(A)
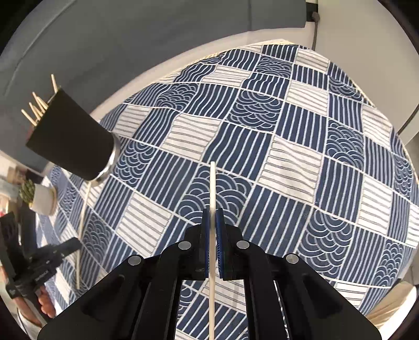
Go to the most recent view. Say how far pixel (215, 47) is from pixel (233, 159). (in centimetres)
Around 36.5 cm.

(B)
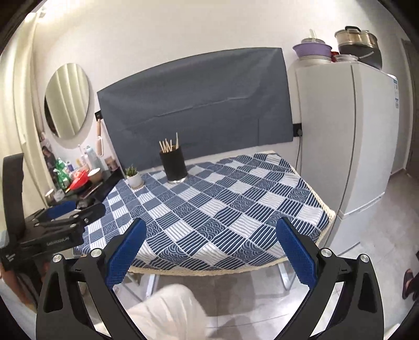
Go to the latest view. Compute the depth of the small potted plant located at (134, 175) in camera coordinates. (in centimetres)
Around 78.0 cm.

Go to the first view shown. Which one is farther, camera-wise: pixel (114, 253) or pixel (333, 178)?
Pixel (114, 253).

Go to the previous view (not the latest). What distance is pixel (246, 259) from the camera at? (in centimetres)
Around 7.1 cm.

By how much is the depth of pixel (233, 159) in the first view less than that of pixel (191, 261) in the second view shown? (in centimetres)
22.5 cm.

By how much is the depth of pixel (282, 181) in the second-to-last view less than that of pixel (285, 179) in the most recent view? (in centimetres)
44.1 cm.

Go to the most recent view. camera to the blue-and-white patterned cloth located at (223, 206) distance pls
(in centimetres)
Around 55.6 cm.

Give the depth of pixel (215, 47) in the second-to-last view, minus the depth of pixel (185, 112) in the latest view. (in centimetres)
-51.3 cm.

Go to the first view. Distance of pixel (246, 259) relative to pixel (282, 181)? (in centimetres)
Around 13.0 cm.

